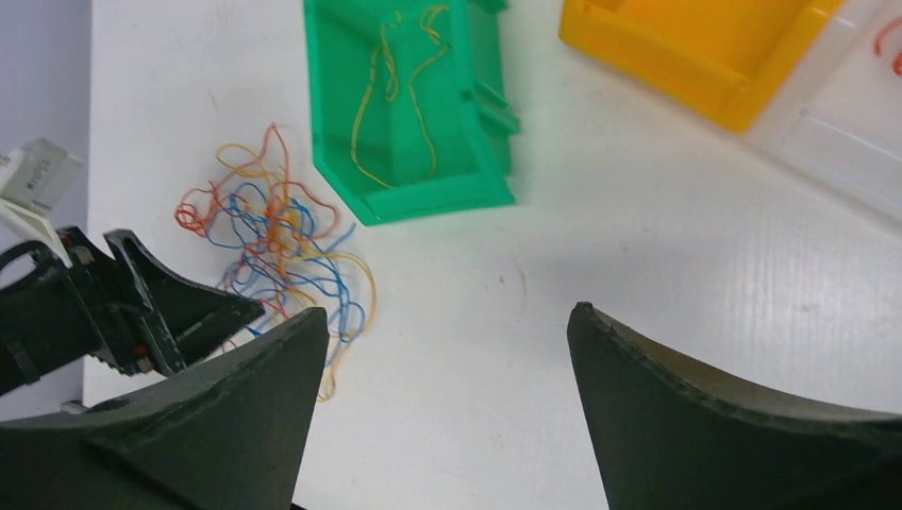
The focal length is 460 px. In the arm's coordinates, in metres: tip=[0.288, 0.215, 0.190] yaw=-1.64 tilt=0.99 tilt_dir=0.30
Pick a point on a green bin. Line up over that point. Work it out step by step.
Green bin: at (426, 197)
Going straight down, the gripper lands at: (575, 282)
Gap right in the picture ≈ -0.092 m
Gap up in the picture ≈ 0.059 m
Picture right, in the arm's axes = (cos(yaw), sin(yaw)) = (cos(-1.64), sin(-1.64)) = (-0.069, -0.998)
Picture up, in the arm's axes = (-sin(yaw), cos(yaw)) = (0.998, -0.069)
Move = gap right × picture right + gap up × picture up = -0.092 × (-0.069, -0.998) + 0.059 × (0.998, -0.069) = (0.065, 0.088) m
Target = tip + move = (0.288, 0.215) + (0.065, 0.088) = (0.353, 0.303) m
Length of the move = √(0.065² + 0.088²) = 0.109 m
Lined up before the move (within 0.02 m)? 0.109 ≥ 0.02, so no
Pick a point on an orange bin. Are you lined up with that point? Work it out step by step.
Orange bin: at (681, 53)
Going straight down, the gripper lands at: (575, 282)
Gap right in the picture ≈ 0.066 m
Gap up in the picture ≈ 0.120 m
Picture right, in the arm's axes = (cos(yaw), sin(yaw)) = (cos(-1.64), sin(-1.64)) = (-0.069, -0.998)
Picture up, in the arm's axes = (-sin(yaw), cos(yaw)) = (0.998, -0.069)
Move = gap right × picture right + gap up × picture up = 0.066 × (-0.069, -0.998) + 0.120 × (0.998, -0.069) = (0.115, -0.074) m
Target = tip + move = (0.288, 0.215) + (0.115, -0.074) = (0.403, 0.141) m
Length of the move = √(0.115² + (-0.074)²) = 0.137 m
Lined up (within 0.02 m)? 0.137 ≥ 0.02, so no
